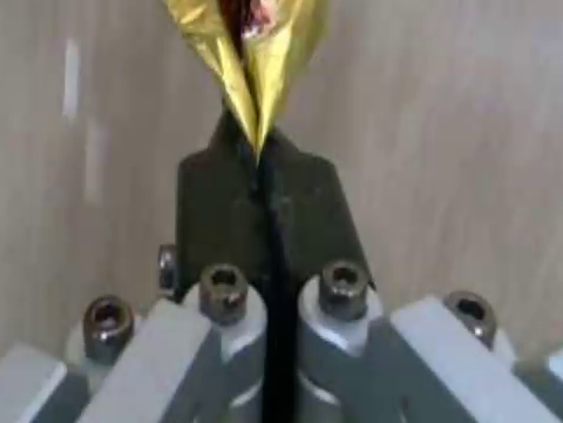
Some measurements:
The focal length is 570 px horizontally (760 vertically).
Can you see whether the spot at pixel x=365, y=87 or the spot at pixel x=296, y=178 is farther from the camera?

spot at pixel x=365, y=87

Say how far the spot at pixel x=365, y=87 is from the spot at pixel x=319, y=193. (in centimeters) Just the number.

12.9

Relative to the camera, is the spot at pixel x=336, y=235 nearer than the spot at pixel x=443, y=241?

yes

